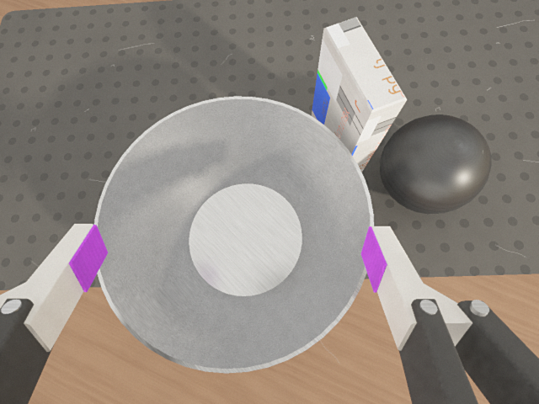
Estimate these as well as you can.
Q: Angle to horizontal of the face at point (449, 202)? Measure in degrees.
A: 68
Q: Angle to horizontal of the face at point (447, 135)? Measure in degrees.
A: 10
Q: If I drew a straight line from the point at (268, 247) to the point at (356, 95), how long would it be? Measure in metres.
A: 0.10
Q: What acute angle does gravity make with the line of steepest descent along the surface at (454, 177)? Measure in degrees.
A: 53
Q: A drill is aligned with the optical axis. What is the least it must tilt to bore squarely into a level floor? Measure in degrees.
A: 17
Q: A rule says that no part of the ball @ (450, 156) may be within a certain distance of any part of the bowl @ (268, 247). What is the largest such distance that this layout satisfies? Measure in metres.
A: 0.03
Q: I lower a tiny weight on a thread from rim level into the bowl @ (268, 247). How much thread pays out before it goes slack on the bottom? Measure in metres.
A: 0.05
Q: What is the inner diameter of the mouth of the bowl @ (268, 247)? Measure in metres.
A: 0.13
